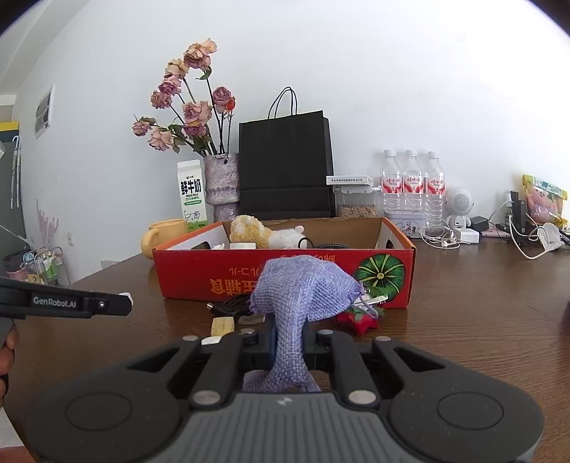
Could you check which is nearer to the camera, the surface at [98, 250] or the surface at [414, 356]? the surface at [414, 356]
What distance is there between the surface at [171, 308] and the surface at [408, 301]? 291 mm
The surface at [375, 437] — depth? 41 mm
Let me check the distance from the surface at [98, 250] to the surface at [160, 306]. 1230 mm
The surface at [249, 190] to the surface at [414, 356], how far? 694 mm
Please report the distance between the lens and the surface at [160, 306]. 321 mm
